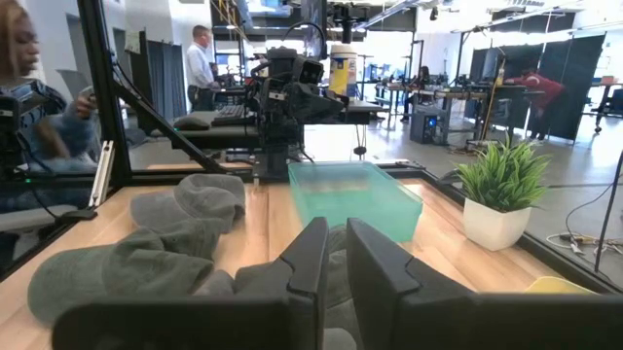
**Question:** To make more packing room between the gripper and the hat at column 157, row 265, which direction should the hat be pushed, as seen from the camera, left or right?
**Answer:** Left

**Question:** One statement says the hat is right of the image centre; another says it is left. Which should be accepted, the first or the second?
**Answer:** The second

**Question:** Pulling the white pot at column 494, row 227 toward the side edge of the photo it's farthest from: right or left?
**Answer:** Left

